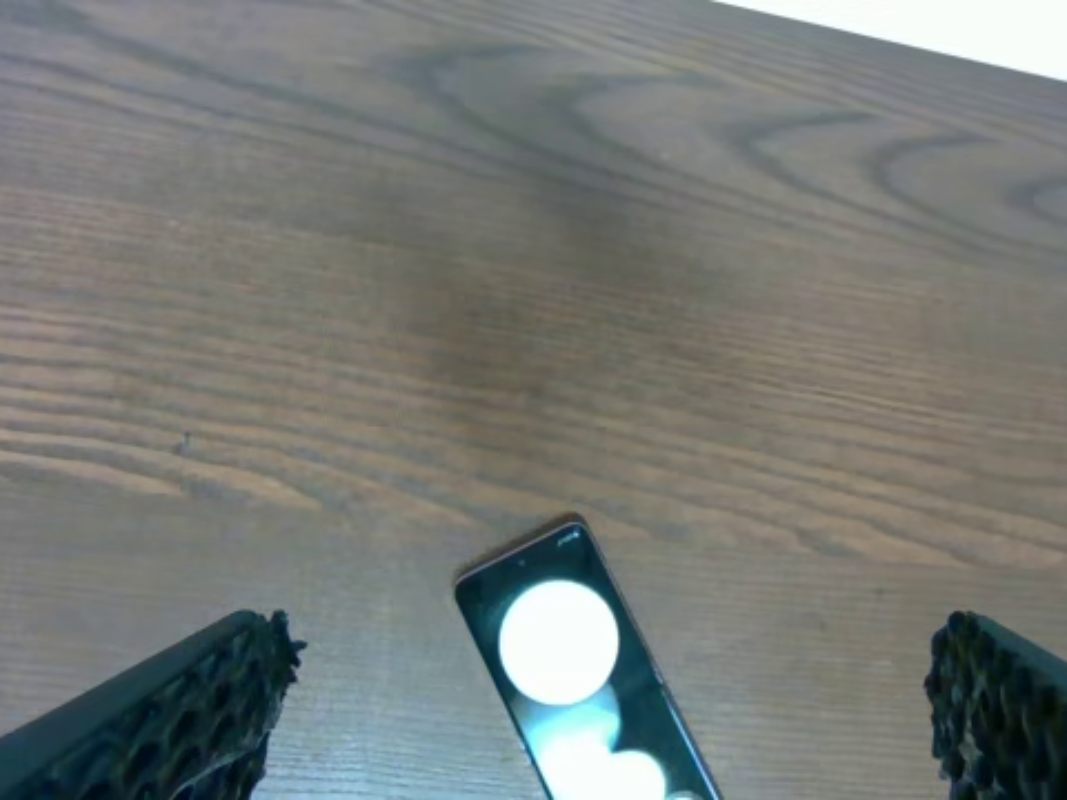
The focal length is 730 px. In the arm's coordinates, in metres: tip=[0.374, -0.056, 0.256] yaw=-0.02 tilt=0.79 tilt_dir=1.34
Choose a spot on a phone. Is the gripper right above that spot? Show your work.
Phone: pixel (594, 712)
Where the gripper would land: (492, 636)
Error right in the picture ≈ 0.050 m
Error up in the picture ≈ -0.033 m
Picture right, in the arm's axes = (cos(yaw), sin(yaw)) = (cos(-0.02), sin(-0.02)) = (1.000, -0.020)
Picture up, in the arm's axes = (-sin(yaw), cos(yaw)) = (0.020, 1.000)
Move = error right × picture right + error up × picture up = 0.050 × (1.000, -0.020) + (-0.033) × (0.020, 1.000) = (0.049, -0.034) m
Goal = tip + move = (0.374, -0.056) + (0.049, -0.034) = (0.423, -0.090) m
Distance to move = √(0.049² + (-0.034)²) = 0.060 m
Lined up (within 0.02 m)? 0.060 ≥ 0.02, so no
